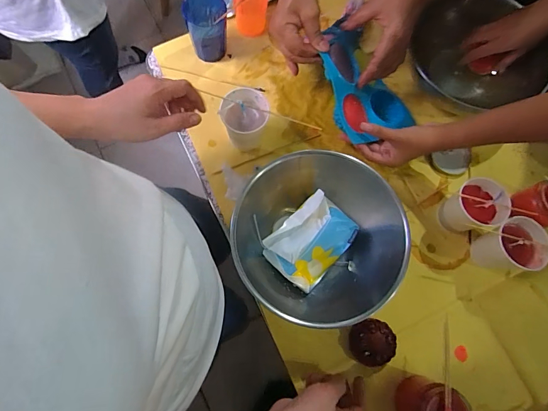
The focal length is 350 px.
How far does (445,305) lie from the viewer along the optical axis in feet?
1.750

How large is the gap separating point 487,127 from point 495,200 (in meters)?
0.102

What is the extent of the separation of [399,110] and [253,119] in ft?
0.833

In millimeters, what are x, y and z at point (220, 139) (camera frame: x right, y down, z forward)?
(-89, -111, 594)

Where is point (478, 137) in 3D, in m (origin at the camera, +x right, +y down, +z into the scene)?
(0.282, -0.093, 0.488)

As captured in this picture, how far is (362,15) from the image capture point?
20.57 inches

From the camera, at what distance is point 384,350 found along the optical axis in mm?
492

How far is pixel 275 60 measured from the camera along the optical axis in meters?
0.654

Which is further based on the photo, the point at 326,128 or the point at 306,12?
the point at 326,128

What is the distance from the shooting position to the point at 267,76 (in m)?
0.636

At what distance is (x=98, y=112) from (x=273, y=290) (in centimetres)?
31.6

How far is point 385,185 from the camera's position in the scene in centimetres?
49.4

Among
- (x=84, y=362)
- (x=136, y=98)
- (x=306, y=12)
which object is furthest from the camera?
(x=306, y=12)

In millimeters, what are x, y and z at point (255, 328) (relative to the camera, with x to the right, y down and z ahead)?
(-81, 539, 1555)

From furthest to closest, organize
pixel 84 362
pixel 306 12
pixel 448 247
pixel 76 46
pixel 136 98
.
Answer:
1. pixel 76 46
2. pixel 448 247
3. pixel 306 12
4. pixel 136 98
5. pixel 84 362

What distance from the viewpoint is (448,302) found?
535mm

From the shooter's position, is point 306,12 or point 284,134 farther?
point 284,134

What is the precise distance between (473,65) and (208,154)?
483 mm

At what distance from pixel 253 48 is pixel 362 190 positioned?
1.129ft

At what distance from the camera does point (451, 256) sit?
557 millimetres

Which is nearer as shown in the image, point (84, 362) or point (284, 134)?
point (84, 362)

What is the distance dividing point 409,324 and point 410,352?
0.039 metres

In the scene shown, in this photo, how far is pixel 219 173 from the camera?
0.585m
